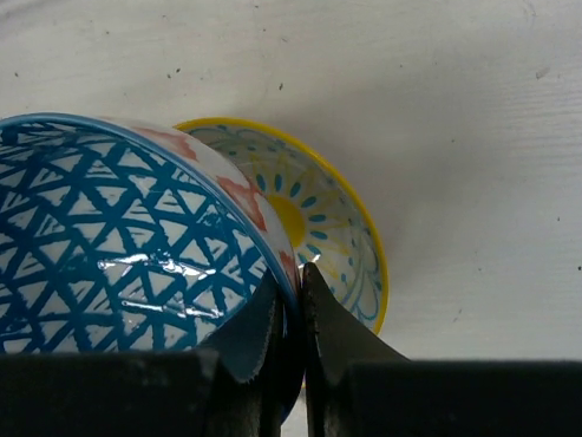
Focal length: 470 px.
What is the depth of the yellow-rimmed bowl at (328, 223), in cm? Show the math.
Real span ≈ 11.2 cm
Edge pixels: (228, 118), (387, 294)
Span in pixels = √((387 - 228)² + (294 - 118)²) = 237 px
Distance from the camera = focal length · real span / span in pixels = 470 · 11.2 / 237 = 22.2 cm
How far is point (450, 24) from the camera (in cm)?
17.7
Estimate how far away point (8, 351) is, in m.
0.148
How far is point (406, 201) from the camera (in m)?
0.210
